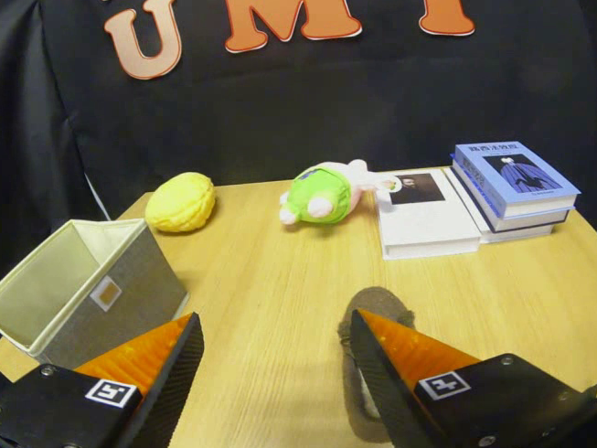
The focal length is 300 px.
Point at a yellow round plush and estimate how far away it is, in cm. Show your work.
Pixel: (181, 201)
Endpoints: (148, 202), (214, 202)
Size in pixels = 214 − 148 = 66 px
Actual size ≈ 14.5 cm
Distance = focal length × actual size ÷ size in pixels = 300 × 14.5 ÷ 66 = 65.9 cm
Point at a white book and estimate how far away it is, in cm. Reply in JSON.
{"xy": [430, 229], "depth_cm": 42.0}
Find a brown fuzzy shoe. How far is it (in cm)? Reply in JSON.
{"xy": [372, 299], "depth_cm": 29.2}
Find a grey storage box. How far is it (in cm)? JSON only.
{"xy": [92, 290], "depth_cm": 25.1}
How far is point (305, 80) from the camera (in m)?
0.729
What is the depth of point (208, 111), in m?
0.842
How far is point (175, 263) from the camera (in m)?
0.525
